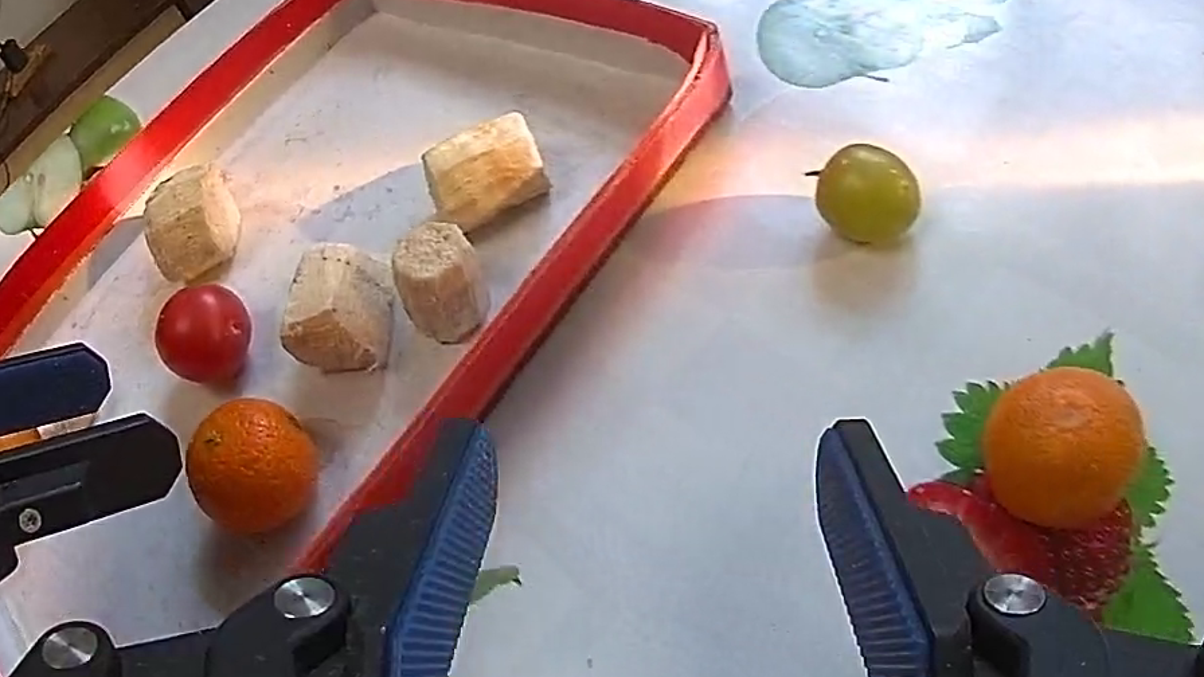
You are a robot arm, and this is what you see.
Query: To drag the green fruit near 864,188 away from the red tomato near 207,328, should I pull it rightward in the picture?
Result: yes
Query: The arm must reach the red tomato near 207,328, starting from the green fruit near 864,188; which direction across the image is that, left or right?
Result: left
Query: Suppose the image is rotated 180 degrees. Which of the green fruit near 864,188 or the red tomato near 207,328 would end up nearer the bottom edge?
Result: the green fruit
